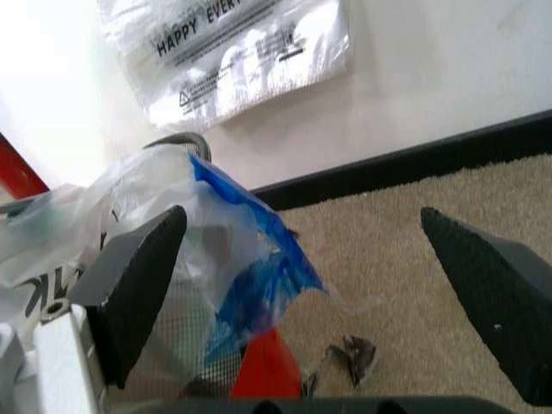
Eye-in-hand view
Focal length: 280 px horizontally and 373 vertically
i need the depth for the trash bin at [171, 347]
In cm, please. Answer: ~16.4 cm
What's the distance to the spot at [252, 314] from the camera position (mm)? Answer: ~210 mm
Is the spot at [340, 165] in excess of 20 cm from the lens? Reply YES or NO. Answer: YES
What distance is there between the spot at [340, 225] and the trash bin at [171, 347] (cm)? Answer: ~37.6 cm
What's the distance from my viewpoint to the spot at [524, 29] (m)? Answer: ~0.331 m
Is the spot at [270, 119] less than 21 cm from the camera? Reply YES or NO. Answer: NO
